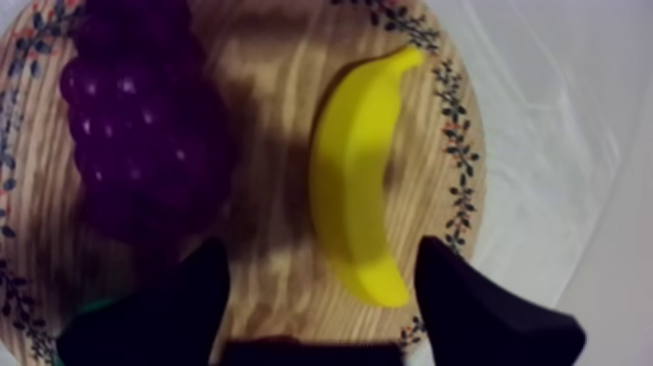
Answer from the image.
Prompt: If I'm looking through this camera, how far away is the surface at [248, 263] (millimetres)?
Response: 189 millimetres

Prompt: If you measured straight from the yellow banana @ [355, 175] to the round wooden board @ [266, 58] with a ruler, what would you get (millimetres)?
Response: 67 millimetres

Prompt: From the camera's viewpoint, is the round wooden board @ [266, 58] closer in than the surface at [598, 47]?
Response: yes

Prompt: How far away from the viewer does the yellow banana @ [355, 175] sit (millimetres)?
Response: 166 millimetres

Prompt: Work out how far the surface at [192, 135] is from the camera's viewpoint. Use millimetres.
Response: 116 millimetres

Prompt: Tell me how far it is between the surface at [573, 235] and the surface at [274, 263]. Use millimetres.
Response: 341 millimetres

